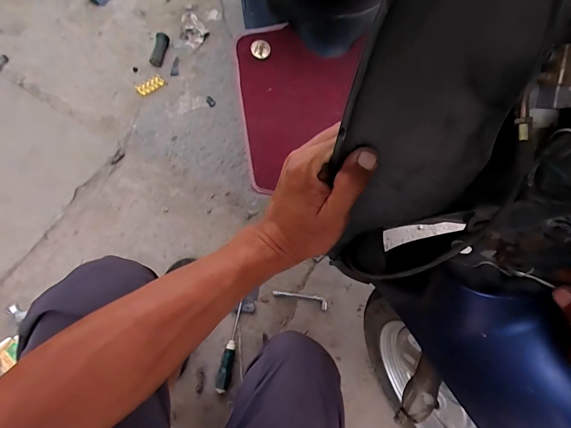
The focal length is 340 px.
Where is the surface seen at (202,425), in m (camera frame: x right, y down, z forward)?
(-0.176, 0.451, 0.726)

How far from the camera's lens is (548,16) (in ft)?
0.560

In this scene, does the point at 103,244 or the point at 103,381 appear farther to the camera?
the point at 103,244

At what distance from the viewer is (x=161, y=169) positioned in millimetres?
981

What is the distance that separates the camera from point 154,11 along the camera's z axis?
47.28 inches

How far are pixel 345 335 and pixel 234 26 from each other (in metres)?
1.080

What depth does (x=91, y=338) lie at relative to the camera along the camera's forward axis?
256mm

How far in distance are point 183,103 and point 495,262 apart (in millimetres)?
982

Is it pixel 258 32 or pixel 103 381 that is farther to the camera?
pixel 258 32

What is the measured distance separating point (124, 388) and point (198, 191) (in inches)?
29.82

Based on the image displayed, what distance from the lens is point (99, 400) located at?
0.248m

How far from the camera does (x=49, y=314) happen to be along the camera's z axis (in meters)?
0.309

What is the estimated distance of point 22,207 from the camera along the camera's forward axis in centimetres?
83.6

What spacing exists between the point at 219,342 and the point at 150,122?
0.659 m

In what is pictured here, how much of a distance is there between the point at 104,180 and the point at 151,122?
0.217 m

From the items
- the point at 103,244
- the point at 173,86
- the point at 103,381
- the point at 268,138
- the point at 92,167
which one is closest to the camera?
the point at 103,381

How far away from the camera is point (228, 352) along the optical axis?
0.768 metres

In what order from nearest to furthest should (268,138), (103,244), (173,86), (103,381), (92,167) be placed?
(103,381), (268,138), (103,244), (92,167), (173,86)

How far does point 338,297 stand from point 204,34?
99.7cm

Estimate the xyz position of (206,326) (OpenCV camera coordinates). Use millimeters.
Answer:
(-68, 98, 296)

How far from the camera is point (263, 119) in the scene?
69.6 centimetres

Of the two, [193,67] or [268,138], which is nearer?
[268,138]

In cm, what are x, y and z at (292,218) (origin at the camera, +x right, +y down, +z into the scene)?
(0.6, 0.4, 28.3)
